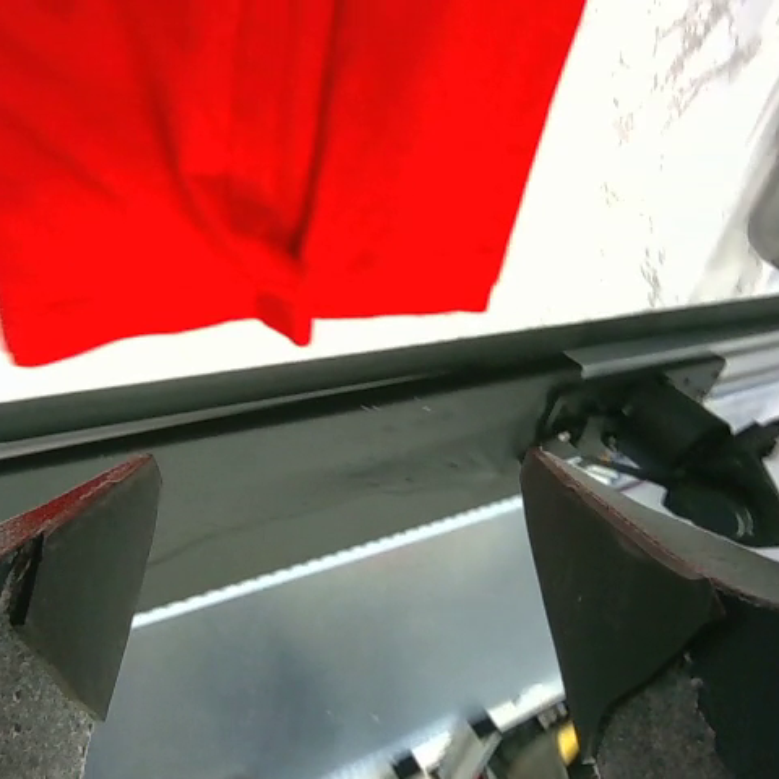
**Need the left-right offset of the dark rail at x=304, y=438 wrt the fingertips. In centimeters, please. Leave out the unit. Positive means right.**
-1.9

